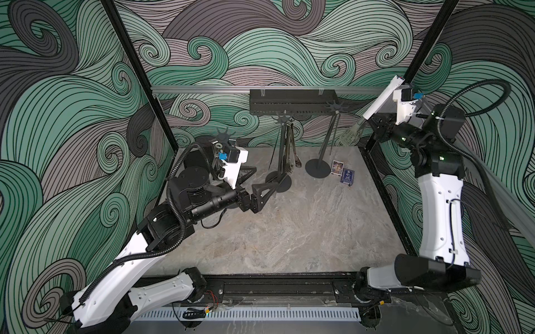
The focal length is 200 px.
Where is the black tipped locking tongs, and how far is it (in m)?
(289, 127), 0.750 m
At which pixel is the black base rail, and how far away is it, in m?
(347, 286), 0.759 m
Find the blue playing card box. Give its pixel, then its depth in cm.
(347, 177), 107.7 cm
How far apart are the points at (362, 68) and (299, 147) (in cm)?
52.1
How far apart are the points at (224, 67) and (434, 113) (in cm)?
79.3
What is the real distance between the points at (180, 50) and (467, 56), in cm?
105.5
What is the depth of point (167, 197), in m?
0.394
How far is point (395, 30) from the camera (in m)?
0.793
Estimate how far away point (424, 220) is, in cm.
44.2
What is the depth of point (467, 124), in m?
0.675
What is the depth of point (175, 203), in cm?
40.8
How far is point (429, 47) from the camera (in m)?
0.817
